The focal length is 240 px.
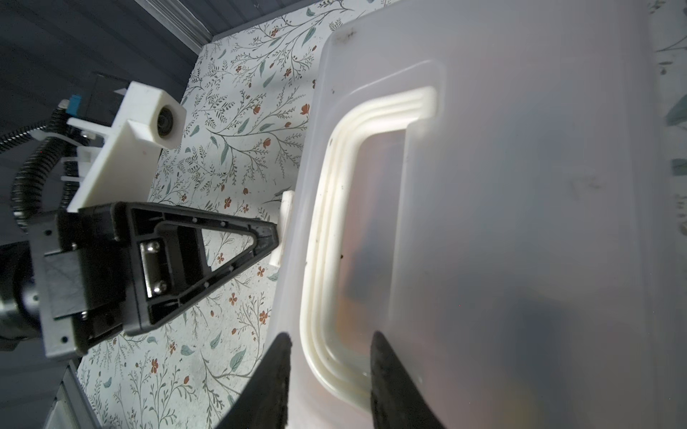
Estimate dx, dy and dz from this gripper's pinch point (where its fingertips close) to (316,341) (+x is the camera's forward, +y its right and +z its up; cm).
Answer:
(2.6, -0.6, -1.2)

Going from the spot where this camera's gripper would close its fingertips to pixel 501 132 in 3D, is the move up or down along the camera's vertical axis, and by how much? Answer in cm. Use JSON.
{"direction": "up", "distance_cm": 7.9}

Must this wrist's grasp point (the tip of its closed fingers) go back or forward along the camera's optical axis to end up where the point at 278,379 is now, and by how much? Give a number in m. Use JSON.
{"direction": "back", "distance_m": 0.020}

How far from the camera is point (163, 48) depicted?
558 millimetres

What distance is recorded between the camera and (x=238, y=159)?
1.265 ft

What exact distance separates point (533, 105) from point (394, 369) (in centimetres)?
10.4

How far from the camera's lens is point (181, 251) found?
0.163 metres

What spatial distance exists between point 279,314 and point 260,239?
43mm

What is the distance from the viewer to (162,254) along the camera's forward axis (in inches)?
5.53

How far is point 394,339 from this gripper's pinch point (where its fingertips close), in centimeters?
3.8

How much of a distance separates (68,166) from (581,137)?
270 mm

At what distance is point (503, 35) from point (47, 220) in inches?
8.62

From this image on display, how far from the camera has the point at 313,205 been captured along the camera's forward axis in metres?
0.134

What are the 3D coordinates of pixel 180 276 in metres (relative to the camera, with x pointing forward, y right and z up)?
(0.145, -0.090, -0.038)

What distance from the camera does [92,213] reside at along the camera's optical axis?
0.405 feet

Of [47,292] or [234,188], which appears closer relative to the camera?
[47,292]

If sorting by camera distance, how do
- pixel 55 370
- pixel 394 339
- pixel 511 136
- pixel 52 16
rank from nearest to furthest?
pixel 511 136 → pixel 394 339 → pixel 52 16 → pixel 55 370

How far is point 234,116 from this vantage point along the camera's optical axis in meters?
0.423

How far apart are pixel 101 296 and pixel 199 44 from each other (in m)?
0.683

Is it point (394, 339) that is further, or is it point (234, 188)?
point (234, 188)

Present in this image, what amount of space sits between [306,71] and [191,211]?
11.48 inches

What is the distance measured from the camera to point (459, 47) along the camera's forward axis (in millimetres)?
111

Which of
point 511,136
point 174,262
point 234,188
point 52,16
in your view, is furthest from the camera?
point 52,16

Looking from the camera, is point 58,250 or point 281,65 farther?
point 281,65

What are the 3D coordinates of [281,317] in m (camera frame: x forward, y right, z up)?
(0.140, -0.029, -0.059)

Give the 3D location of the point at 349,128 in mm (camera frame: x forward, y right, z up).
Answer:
(122, 9, 39)

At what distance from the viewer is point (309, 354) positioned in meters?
0.119
